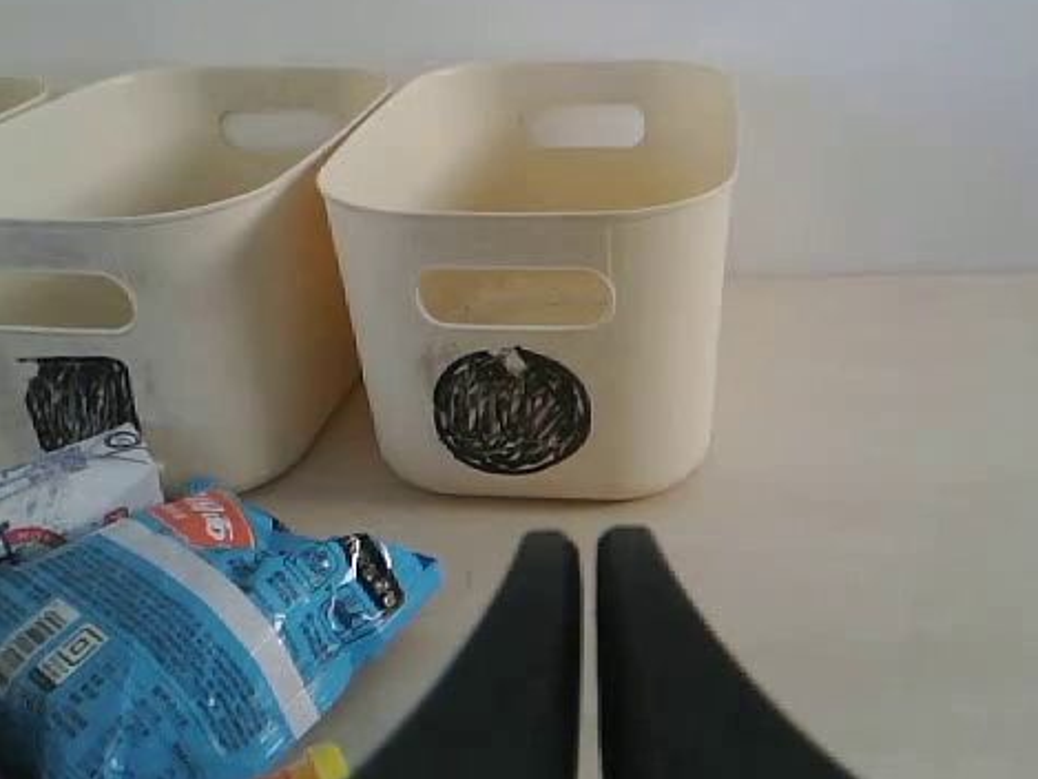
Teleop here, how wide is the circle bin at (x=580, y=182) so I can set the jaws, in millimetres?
157 millimetres.
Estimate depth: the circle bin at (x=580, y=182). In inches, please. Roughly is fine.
26 inches.
